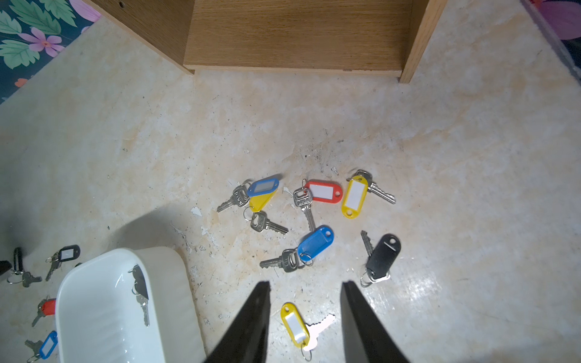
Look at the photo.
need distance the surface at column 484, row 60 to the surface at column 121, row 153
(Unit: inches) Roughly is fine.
About 21 inches.

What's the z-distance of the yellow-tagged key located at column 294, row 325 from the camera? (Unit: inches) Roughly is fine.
10 inches, roughly.

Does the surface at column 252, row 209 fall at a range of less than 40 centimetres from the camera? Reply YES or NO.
YES.

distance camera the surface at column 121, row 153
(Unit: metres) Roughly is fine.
Looks like 0.35 metres.

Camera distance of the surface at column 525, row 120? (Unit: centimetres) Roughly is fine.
21 centimetres, roughly.

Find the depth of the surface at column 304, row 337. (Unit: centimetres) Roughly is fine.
It's about 24 centimetres away.

